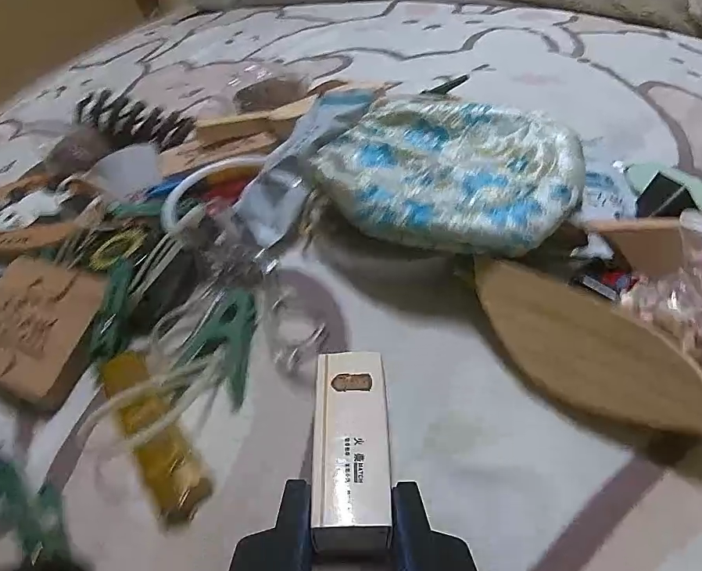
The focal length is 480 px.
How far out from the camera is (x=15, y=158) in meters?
0.462

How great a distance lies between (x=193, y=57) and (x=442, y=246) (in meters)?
0.612

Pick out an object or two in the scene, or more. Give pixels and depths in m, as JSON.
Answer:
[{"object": "blue-and-gold patterned pouch", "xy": [450, 188], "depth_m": 0.172}, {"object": "white matchbox", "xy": [352, 454], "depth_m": 0.114}]

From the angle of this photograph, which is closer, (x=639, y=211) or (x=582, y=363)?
(x=582, y=363)

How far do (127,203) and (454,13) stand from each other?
1.851ft

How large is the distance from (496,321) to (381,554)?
0.082m

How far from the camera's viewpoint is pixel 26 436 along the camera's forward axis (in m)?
0.162

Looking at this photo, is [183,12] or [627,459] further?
[183,12]

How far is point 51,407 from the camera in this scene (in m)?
0.171

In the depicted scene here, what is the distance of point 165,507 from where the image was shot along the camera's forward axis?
0.126m

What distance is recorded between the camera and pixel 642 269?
0.160 meters

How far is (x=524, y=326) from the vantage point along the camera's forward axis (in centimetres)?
14.4

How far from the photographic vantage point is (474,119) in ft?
0.648

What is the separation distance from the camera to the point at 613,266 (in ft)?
0.550

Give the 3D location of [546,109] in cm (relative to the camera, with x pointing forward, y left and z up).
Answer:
(30.9, -13.6, 13.0)

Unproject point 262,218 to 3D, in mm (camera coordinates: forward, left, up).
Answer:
(236, 43, 34)

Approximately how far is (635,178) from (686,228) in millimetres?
85

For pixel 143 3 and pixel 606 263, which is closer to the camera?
pixel 606 263
